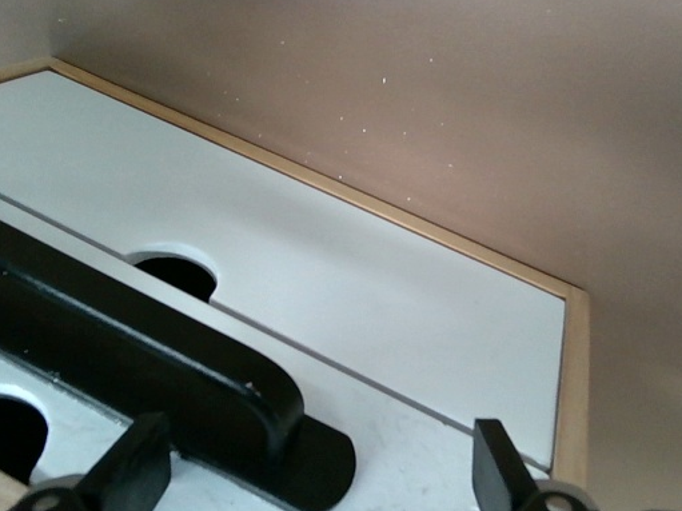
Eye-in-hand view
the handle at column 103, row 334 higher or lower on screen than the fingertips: higher
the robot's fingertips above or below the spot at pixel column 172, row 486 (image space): above
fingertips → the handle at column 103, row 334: 2.9 inches
